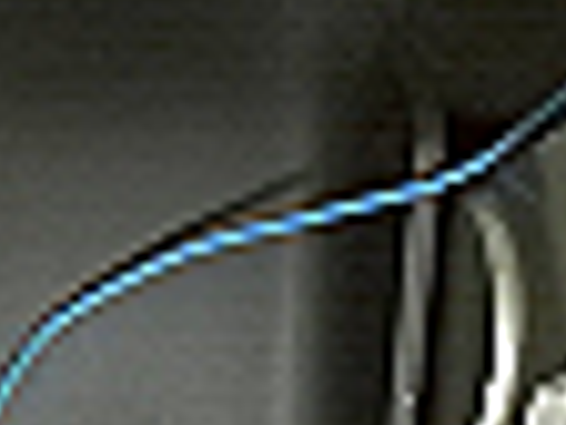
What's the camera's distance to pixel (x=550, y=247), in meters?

Pixel (x=550, y=247) sits about 0.292 m away.

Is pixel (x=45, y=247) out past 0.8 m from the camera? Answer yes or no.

No.

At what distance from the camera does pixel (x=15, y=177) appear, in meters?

Close to 0.332 m.

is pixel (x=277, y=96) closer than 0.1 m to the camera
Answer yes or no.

No.

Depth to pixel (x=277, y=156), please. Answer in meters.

About 0.347 m.

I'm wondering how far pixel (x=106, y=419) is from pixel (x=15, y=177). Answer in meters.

The distance is about 0.089 m.

